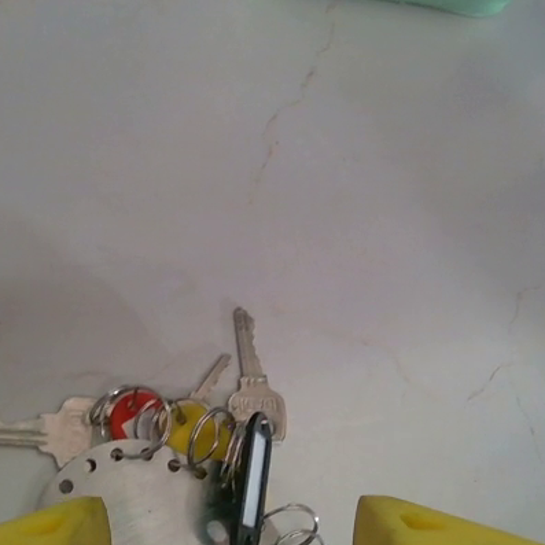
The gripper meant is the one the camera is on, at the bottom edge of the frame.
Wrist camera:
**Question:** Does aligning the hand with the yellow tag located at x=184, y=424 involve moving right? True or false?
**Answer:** False

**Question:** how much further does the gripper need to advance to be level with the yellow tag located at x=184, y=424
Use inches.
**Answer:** 3.3

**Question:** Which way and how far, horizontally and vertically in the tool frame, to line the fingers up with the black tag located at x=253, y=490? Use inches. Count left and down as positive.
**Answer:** -0.3, 2.0

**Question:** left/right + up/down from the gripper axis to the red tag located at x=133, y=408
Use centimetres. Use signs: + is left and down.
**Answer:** 3.2, 3.2

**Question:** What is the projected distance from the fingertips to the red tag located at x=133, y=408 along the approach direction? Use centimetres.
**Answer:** 8.2

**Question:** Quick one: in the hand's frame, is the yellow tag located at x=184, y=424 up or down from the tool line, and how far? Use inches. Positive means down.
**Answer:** 1.6

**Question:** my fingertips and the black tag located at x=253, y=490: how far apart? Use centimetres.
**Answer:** 7.9

